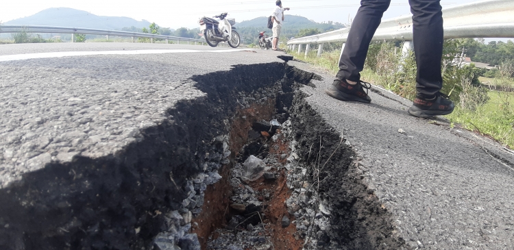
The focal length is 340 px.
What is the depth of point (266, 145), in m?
2.154
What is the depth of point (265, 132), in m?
2.243
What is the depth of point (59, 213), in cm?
112.2
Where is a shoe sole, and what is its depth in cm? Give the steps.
Position in the image: (343, 95)
Edge pixels: (325, 90), (370, 102)
Apparent size = sqrt((370 - 325)**2 + (102 - 90)**2) = 47 px
True size ~ 28.8 cm
Distance from the camera = focal length * true size / apparent size = 340 * 28.8 / 47 = 208.3 cm
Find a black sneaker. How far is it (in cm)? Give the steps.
Position in the image: (431, 106)
Edge pixels: (408, 109), (453, 103)
Apparent size = sqrt((453 - 408)**2 + (109 - 103)**2) = 45 px
True size ~ 25.3 cm
Distance from the camera = focal length * true size / apparent size = 340 * 25.3 / 45 = 191.2 cm
